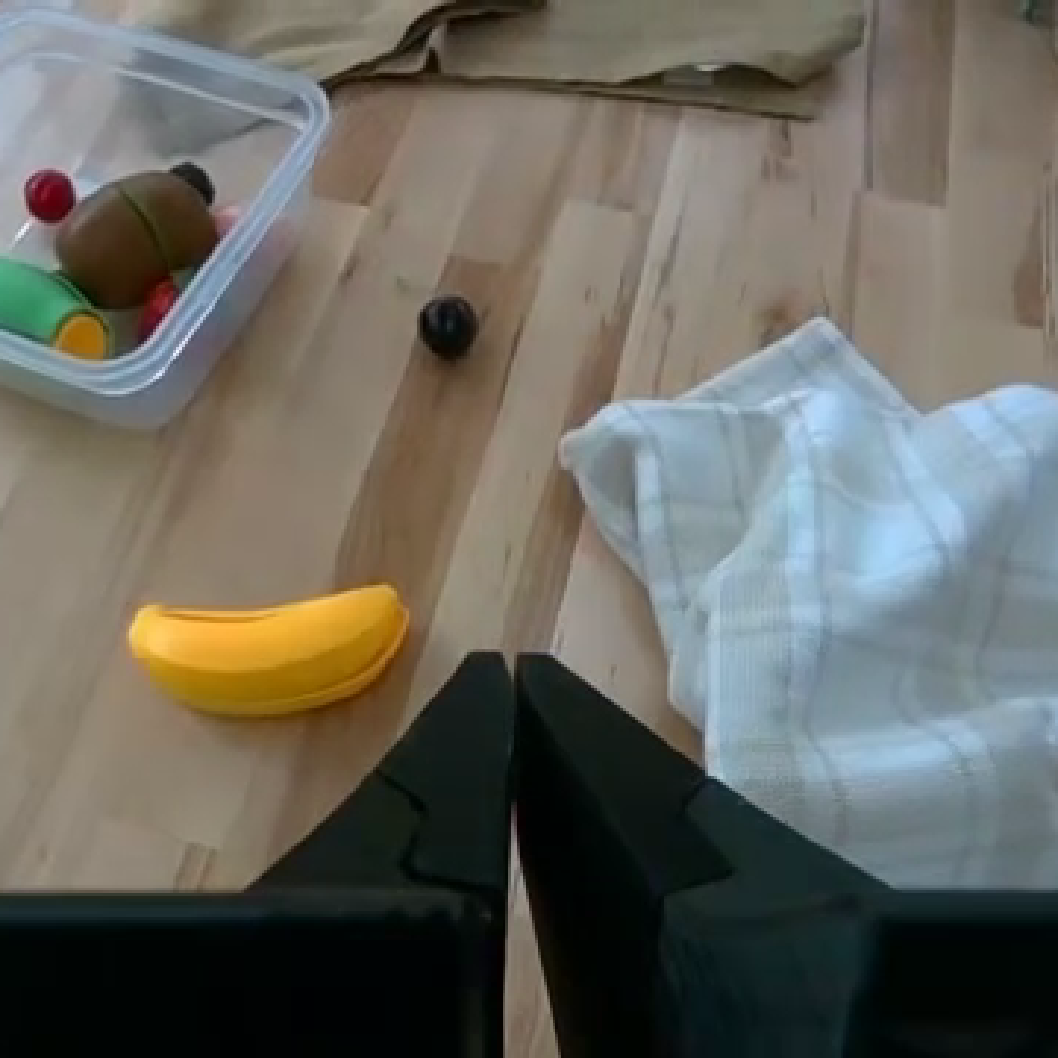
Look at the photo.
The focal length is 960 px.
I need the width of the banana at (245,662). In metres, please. approx. 0.036 metres
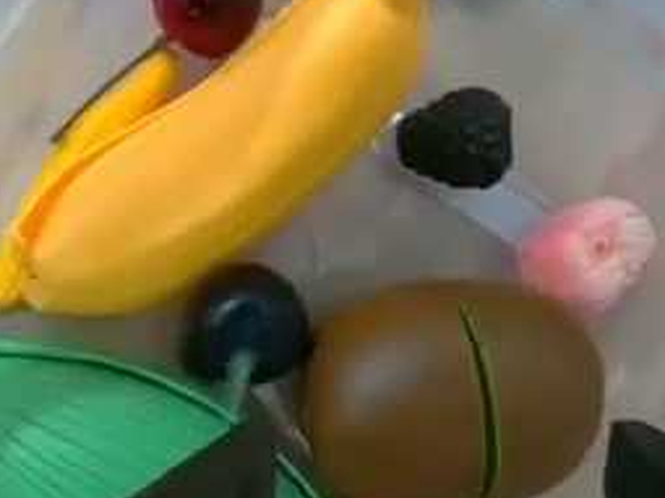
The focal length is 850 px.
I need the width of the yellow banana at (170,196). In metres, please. approx. 0.030 metres
